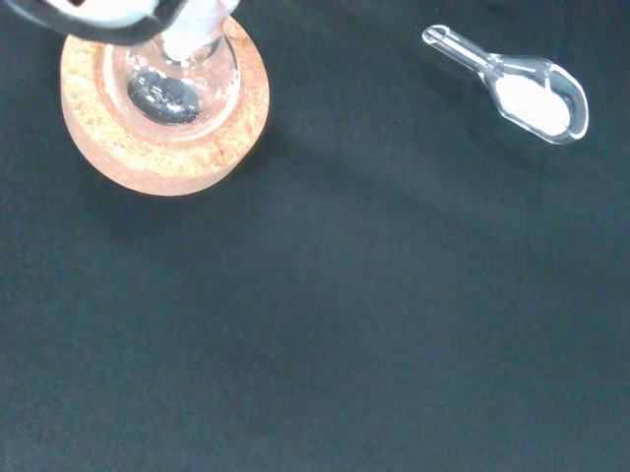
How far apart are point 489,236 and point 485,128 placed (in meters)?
0.06

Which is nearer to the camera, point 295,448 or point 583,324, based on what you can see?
point 295,448

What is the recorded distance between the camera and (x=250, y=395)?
25.4 centimetres

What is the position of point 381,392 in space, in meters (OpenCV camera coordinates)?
(0.029, 0.072, 0.277)

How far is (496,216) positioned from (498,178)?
2.2 centimetres

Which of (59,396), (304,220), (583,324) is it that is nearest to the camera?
(59,396)

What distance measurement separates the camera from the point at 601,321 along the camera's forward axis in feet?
1.11

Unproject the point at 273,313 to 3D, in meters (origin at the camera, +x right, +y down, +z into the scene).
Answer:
(-0.020, 0.034, 0.264)

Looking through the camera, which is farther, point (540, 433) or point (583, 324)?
point (583, 324)

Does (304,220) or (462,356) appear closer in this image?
(304,220)

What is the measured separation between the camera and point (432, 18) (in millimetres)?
328

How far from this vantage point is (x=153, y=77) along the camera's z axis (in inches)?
8.72

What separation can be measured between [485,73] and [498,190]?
0.207 ft

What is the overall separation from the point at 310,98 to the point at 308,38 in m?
0.03

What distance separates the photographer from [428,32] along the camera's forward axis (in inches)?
12.33

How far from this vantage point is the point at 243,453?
24.8 cm

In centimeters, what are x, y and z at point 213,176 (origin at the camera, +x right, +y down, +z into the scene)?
(-4.2, -2.4, 23.9)

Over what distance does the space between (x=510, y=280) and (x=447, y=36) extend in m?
0.13

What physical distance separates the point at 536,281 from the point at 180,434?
0.654 feet

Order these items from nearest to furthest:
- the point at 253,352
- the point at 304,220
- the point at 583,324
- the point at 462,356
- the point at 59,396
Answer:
the point at 59,396 → the point at 253,352 → the point at 304,220 → the point at 462,356 → the point at 583,324

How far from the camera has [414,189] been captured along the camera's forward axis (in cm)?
30.4

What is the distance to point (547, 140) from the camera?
343 millimetres

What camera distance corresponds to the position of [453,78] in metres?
0.33
